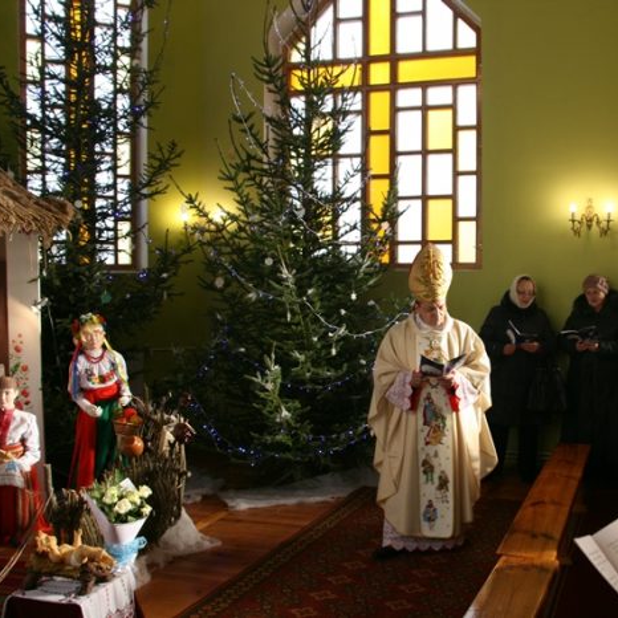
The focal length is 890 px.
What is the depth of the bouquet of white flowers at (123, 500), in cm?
423.4
